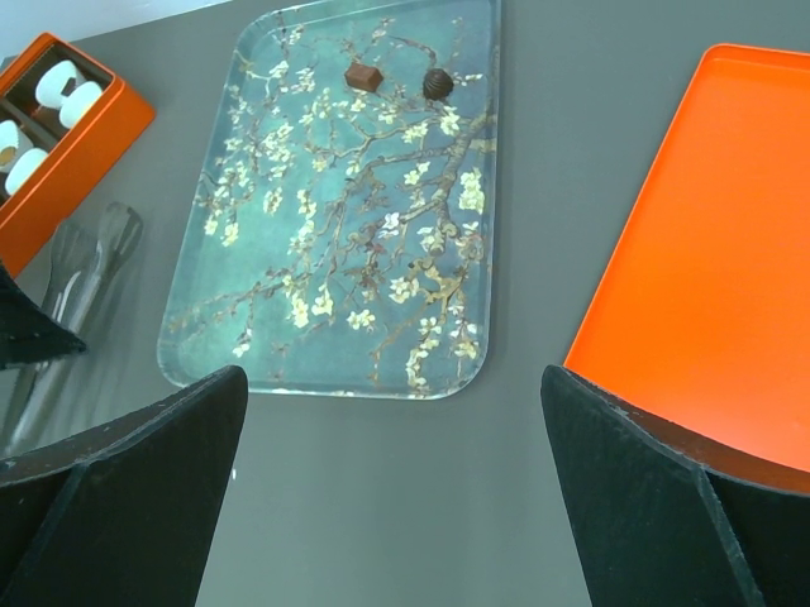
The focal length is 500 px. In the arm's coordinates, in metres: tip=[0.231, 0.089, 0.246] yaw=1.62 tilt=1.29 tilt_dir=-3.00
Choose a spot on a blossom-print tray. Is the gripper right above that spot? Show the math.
Blossom-print tray: at (333, 275)
Going straight down, the gripper lands at: (493, 458)
Gap right in the picture ≈ -0.130 m
Gap up in the picture ≈ 0.162 m
Picture right, in the arm's axes = (cos(yaw), sin(yaw)) = (cos(1.62), sin(1.62)) = (-0.049, 0.999)
Picture up, in the arm's axes = (-sin(yaw), cos(yaw)) = (-0.999, -0.049)
Move = gap right * picture right + gap up * picture up = -0.130 * (-0.049, 0.999) + 0.162 * (-0.999, -0.049) = (-0.155, -0.138) m
New position = tip + move = (0.231, 0.089) + (-0.155, -0.138) = (0.076, -0.049) m
Distance to move = sqrt((-0.155)^2 + (-0.138)^2) = 0.208 m
Lined up (within 0.02 m)? 0.208 >= 0.02, so no
